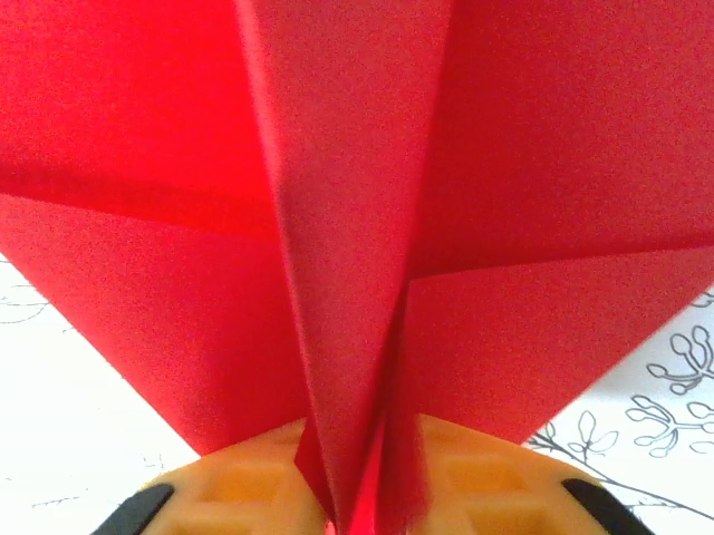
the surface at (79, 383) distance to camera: 11.1 centimetres.
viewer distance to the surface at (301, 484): 6.3 centimetres.
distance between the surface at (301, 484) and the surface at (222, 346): 3.0 centimetres.
